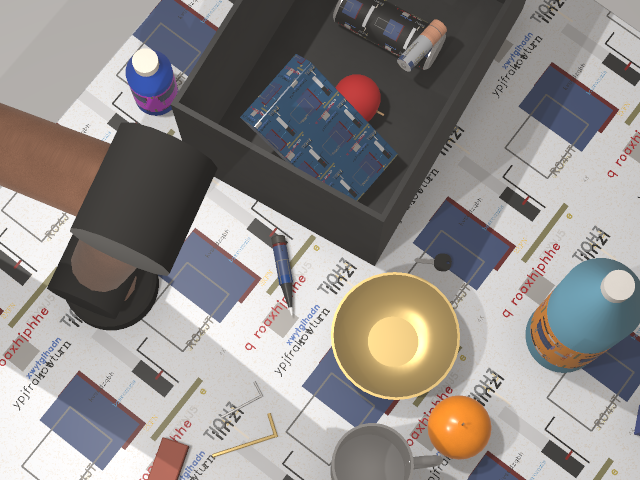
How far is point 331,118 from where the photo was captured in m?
1.558

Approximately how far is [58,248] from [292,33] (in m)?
0.393

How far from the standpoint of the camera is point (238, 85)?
166.3 centimetres

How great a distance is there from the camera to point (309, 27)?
66.89 inches

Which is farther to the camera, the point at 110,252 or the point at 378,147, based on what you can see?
the point at 378,147

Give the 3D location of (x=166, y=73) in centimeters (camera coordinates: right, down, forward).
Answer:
(-18.0, -19.5, 159.2)

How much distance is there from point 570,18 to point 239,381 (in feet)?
2.013

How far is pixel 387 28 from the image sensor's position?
164.6 cm

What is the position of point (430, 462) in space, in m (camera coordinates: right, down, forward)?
(0.121, 0.243, 1.487)

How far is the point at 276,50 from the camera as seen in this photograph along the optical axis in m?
1.692

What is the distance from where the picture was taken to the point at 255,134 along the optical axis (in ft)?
5.469

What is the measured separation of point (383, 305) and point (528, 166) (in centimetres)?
25.0

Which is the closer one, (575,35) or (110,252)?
(110,252)

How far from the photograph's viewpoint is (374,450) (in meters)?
1.579

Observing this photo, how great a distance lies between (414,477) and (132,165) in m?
0.692

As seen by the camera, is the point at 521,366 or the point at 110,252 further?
the point at 521,366

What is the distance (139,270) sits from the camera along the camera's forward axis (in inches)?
62.79

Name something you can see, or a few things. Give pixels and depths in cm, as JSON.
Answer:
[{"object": "can", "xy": [385, 26], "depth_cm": 164.6}]
